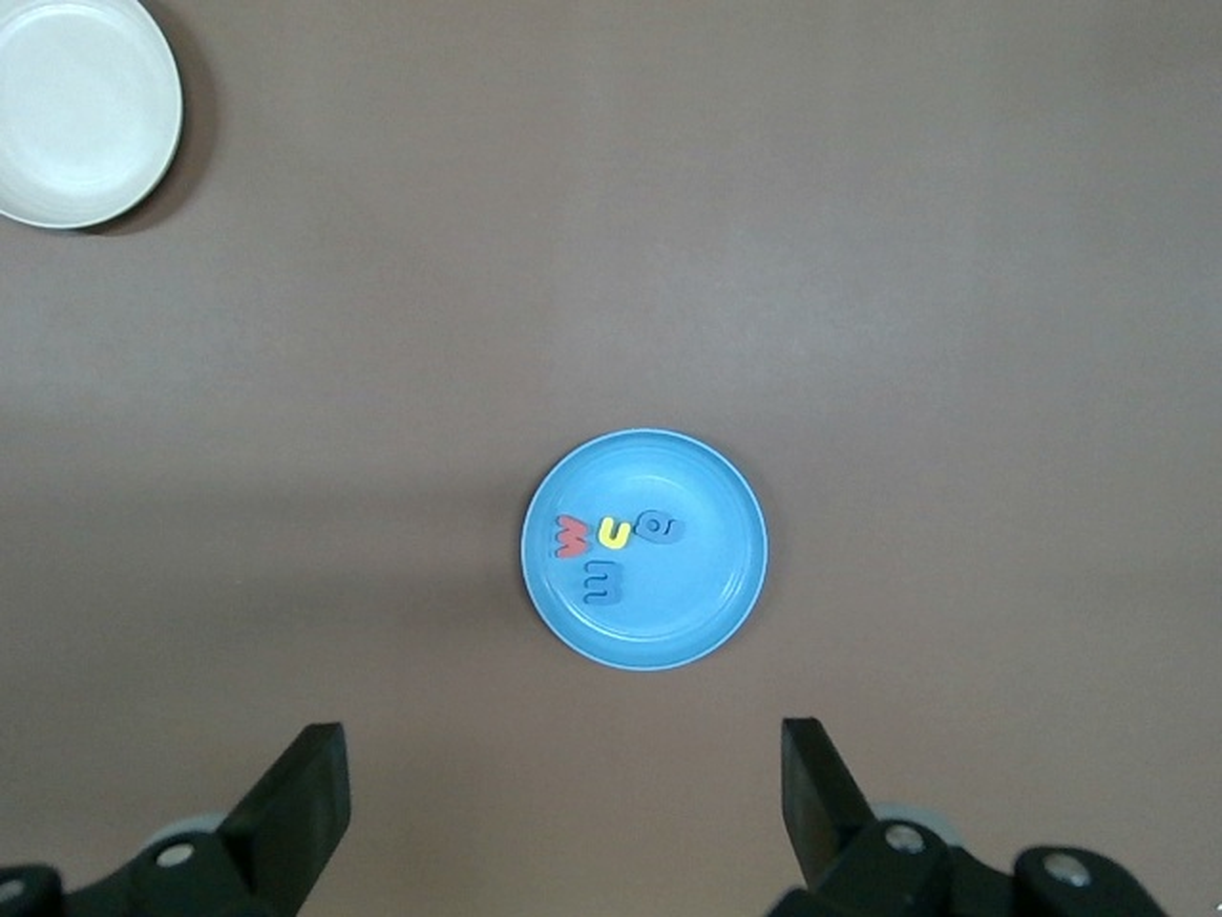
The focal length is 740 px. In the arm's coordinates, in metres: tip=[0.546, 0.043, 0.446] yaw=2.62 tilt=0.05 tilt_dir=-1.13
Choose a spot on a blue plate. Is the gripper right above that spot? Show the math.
Blue plate: at (642, 533)
Going straight down, the gripper lands at: (618, 485)
Offset right in the image ≈ 0.019 m
Offset up in the image ≈ -0.041 m
Image right, in the arm's axes = (cos(yaw), sin(yaw)) = (cos(2.62), sin(2.62)) = (-0.867, 0.498)
Image up, in the arm's axes = (-sin(yaw), cos(yaw)) = (-0.498, -0.867)
Move = offset right × image right + offset up × image up = 0.019 × (-0.867, 0.498) + (-0.041) × (-0.498, -0.867) = (0.004, 0.045) m
New position = tip + move = (0.546, 0.043) + (0.004, 0.045) = (0.550, 0.088) m
Distance to move = √(0.004² + 0.045²) = 0.045 m
Lined up (within 0.02 m)? 0.045 ≥ 0.02, so no
